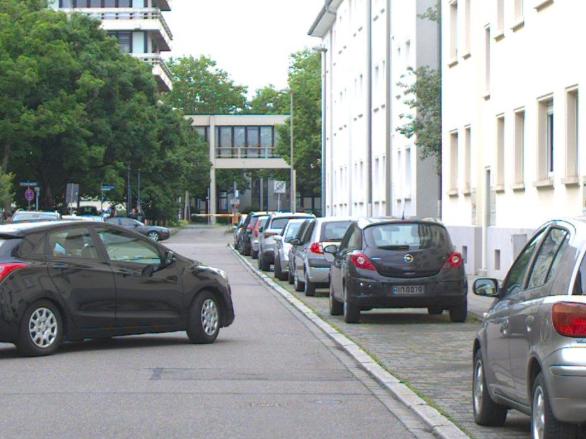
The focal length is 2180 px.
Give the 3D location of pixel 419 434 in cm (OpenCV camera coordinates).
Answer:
(87, 148, 1511)

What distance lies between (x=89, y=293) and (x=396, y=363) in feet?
11.5

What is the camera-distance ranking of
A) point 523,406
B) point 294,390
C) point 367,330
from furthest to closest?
point 367,330, point 294,390, point 523,406

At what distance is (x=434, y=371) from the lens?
69.0 ft

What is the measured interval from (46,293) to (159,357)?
1355 millimetres

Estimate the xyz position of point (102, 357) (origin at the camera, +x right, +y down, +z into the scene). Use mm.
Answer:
(-1961, 1415, 22459)

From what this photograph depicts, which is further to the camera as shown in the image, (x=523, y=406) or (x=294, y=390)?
(x=294, y=390)

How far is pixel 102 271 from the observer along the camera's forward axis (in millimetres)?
23266

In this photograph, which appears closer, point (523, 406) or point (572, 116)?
point (523, 406)

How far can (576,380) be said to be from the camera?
12.8 metres

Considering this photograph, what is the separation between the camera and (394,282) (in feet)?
97.3

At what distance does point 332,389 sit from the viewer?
736 inches

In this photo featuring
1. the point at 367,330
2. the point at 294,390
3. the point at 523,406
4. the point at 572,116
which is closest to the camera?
the point at 523,406

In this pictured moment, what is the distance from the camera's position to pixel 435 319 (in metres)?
31.1

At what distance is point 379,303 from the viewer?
2981 cm

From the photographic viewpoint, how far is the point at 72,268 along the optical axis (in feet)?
75.9

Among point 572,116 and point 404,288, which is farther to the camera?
point 572,116

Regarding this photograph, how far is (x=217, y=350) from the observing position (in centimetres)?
2360

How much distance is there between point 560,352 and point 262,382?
699 cm

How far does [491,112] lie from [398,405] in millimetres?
31751

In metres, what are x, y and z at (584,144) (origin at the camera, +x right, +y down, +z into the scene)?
(4.65, -1.20, 35.08)

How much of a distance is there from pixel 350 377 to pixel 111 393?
9.21ft

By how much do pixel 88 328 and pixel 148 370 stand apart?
276cm
